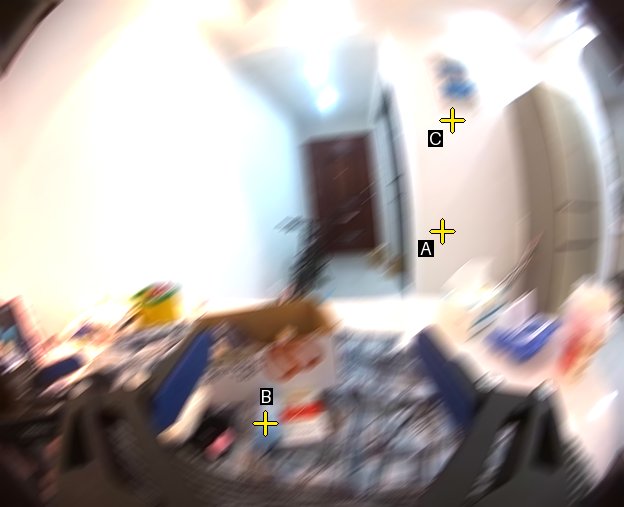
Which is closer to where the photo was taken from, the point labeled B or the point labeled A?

point labeled B

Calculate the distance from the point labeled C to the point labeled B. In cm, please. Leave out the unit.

186.7

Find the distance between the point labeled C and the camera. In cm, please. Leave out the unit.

124.6

